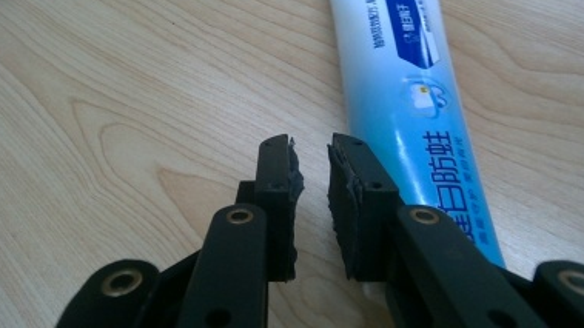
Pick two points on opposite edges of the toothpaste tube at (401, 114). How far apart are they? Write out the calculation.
Physical size ≈ 3.7 cm
Edges: (349, 127), (457, 101)
Apparent size = √((457 − 349)² + (127 − 101)²) = 111 px
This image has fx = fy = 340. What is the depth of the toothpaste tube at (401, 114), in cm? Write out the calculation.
Depth = focal length × physical size ÷ apparent size = 340 × 3.7 ÷ 111 = 11.3 cm
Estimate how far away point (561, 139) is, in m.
0.124
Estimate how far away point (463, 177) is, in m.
0.097
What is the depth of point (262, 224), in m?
0.067
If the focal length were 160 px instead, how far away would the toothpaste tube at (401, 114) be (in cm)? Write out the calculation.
Depth = focal length × physical size ÷ apparent size = 160 × 3.7 ÷ 111 = 5.3 cm
